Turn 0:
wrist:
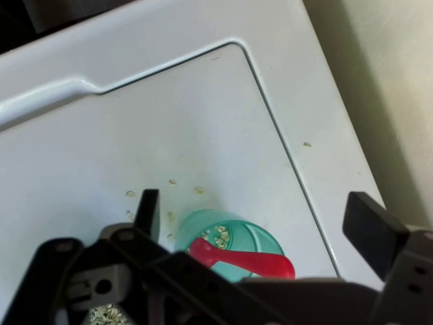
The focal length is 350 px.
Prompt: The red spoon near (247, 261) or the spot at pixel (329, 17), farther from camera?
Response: The spot at pixel (329, 17).

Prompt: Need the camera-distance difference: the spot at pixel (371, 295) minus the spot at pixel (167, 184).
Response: About -11.7 inches.

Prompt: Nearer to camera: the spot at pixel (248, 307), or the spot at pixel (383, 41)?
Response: The spot at pixel (248, 307).

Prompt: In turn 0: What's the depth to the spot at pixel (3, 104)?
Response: About 14.5 inches.

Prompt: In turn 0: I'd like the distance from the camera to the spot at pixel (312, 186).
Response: About 16.7 inches.

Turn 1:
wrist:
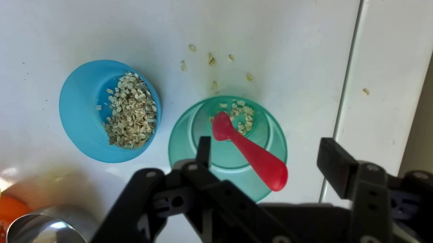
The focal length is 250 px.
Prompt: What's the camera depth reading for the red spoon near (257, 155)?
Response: About 7.5 inches.

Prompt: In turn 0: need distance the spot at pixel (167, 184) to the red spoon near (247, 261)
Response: About 5.6 inches.

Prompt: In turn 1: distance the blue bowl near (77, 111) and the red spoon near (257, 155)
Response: About 9.4 inches.

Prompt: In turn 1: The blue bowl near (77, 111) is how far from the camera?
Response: About 12.1 inches.

